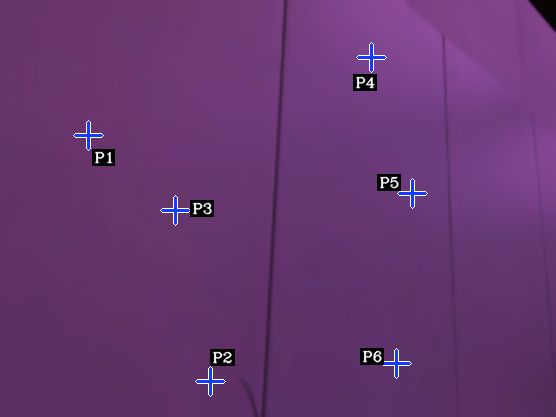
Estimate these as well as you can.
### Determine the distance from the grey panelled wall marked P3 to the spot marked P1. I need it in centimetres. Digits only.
10.4

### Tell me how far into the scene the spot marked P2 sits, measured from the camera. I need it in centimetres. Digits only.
50.5

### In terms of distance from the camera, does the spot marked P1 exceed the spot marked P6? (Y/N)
N

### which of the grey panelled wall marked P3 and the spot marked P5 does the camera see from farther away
spot marked P5

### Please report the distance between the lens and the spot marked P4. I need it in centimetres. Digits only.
81.2

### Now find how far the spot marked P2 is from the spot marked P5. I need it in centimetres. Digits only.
46.1

